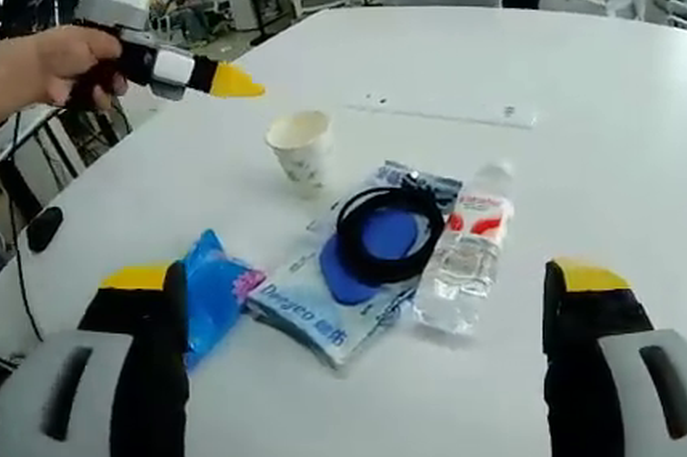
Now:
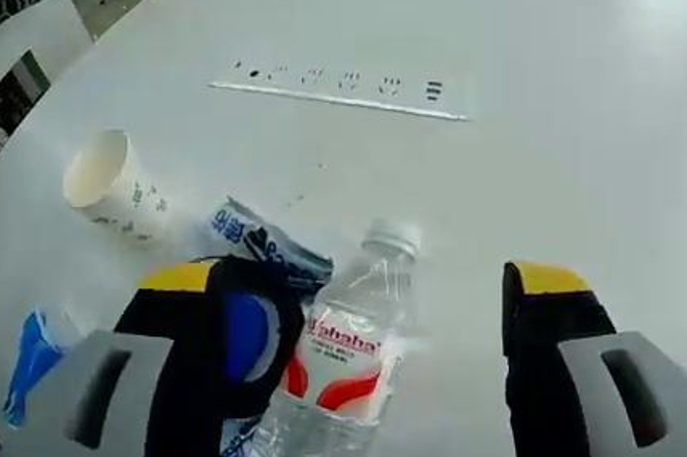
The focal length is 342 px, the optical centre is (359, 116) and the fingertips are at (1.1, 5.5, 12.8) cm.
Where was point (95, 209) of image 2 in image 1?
[294, 154]
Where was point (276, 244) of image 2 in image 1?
[426, 179]
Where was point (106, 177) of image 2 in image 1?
[312, 132]
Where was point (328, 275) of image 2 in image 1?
[460, 189]
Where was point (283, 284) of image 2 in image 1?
[431, 199]
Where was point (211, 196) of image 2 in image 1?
[366, 164]
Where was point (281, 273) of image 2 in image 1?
[430, 193]
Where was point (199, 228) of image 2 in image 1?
[364, 179]
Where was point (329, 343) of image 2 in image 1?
[474, 203]
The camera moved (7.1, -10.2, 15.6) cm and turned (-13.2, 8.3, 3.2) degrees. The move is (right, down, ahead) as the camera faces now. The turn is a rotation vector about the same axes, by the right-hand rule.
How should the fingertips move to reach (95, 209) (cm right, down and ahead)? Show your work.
Same point in image 1: (294, 154)
Lens distortion: too large to triangulate
Depth ≈ 17.9 cm
Right of the camera ≈ -18.5 cm
Down from the camera ≈ 6.5 cm
Offset = (right, down, depth) - fingertips = (-18.5, 6.5, 17.9) - (1.1, 5.5, 12.8) = (-19.6, 1.0, 5.1) cm
Between the fingers? no
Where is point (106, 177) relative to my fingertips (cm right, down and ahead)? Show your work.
Same point in image 1: (312, 132)
Lens distortion: too large to triangulate
Depth ≈ 20.7 cm
Right of the camera ≈ -19.6 cm
Down from the camera ≈ 4.7 cm
Offset = (right, down, depth) - fingertips = (-19.6, 4.7, 20.7) - (1.1, 5.5, 12.8) = (-20.7, -0.8, 7.9) cm
Between the fingers? no
